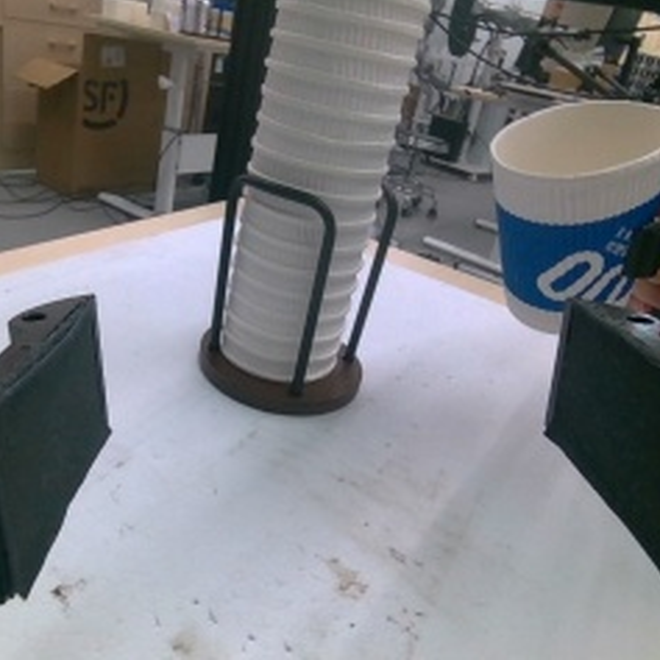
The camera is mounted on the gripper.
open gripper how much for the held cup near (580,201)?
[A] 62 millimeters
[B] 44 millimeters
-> A
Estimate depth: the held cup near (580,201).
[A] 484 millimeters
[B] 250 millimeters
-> B
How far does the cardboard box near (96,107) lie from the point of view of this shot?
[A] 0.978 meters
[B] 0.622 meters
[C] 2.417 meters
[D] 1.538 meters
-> C
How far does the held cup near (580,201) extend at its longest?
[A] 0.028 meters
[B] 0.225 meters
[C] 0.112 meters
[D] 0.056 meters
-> C
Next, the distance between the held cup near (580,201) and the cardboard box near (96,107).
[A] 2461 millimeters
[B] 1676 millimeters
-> A
